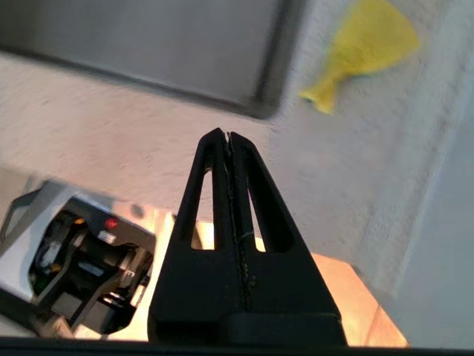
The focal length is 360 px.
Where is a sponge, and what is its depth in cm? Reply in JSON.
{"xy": [363, 45], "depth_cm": 28.4}
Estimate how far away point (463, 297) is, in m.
0.209
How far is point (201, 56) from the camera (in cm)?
52.8
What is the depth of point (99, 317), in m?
1.084
